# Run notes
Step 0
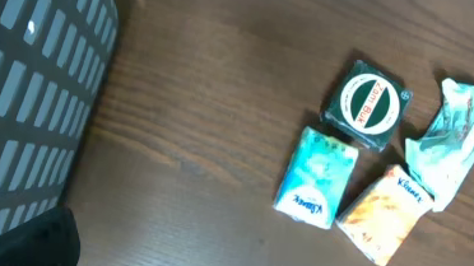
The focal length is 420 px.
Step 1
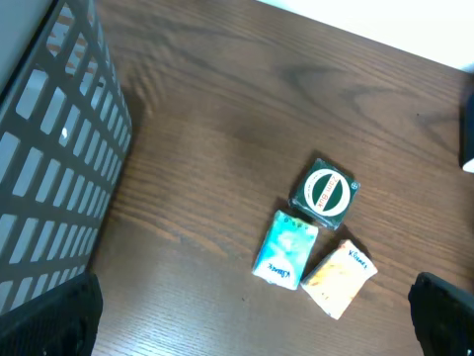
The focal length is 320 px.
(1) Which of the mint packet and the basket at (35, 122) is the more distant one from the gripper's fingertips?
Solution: The mint packet.
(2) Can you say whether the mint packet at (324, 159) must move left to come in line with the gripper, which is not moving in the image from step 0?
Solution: Yes.
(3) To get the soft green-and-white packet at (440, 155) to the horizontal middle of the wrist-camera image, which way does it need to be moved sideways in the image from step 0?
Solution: Left.
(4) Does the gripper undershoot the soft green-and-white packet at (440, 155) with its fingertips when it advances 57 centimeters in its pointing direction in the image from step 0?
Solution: No.
